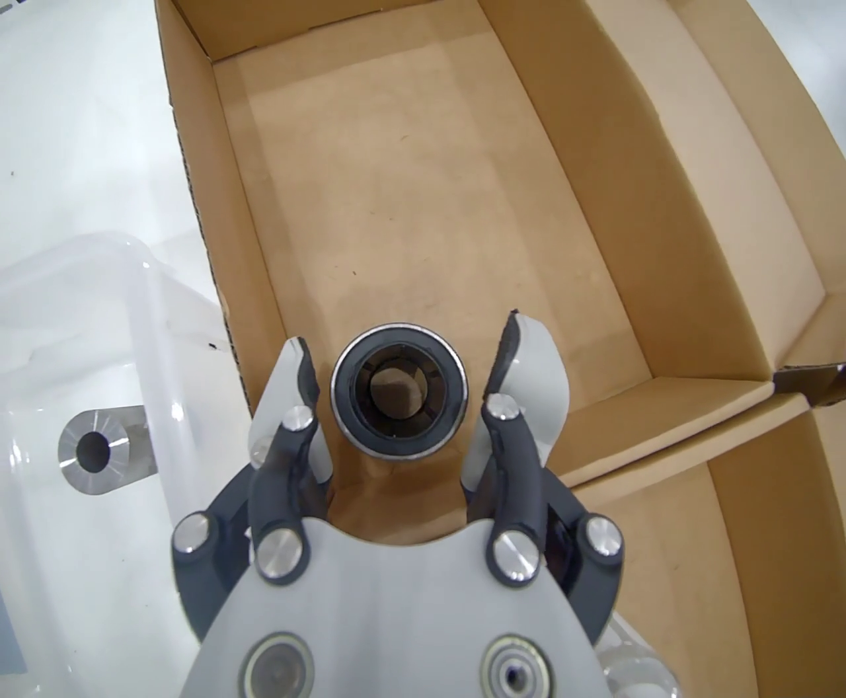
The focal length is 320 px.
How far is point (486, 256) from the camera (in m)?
0.19
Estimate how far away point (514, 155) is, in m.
0.20
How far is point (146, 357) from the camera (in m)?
0.09
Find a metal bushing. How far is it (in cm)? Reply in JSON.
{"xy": [398, 381], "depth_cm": 18.1}
